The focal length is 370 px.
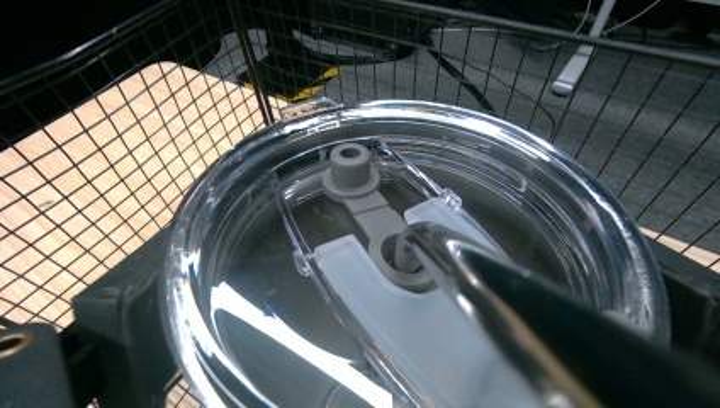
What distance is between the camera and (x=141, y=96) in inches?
16.60

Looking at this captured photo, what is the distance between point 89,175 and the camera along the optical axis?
0.34 meters

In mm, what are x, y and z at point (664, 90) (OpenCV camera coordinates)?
(1128, -416, 1353)

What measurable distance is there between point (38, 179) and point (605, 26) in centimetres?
193.5

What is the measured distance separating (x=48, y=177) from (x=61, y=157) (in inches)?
1.12

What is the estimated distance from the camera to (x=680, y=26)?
1.53 meters

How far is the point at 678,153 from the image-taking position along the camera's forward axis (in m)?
1.15

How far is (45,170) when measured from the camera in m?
0.35

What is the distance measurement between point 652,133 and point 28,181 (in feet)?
5.10

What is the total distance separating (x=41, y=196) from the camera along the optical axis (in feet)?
1.09

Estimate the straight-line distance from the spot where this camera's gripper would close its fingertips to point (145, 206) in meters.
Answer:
0.29

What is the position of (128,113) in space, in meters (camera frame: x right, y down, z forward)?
(-0.255, -0.100, 0.404)

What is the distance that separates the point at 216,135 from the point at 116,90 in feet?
0.52

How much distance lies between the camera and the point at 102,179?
13.38 inches

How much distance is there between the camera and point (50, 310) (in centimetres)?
26.1

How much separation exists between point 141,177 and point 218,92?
0.432 ft

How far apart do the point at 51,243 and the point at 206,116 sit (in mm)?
182

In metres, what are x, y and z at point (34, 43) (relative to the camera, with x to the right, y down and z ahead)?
(-0.789, -0.389, 0.892)

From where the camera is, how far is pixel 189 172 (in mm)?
348
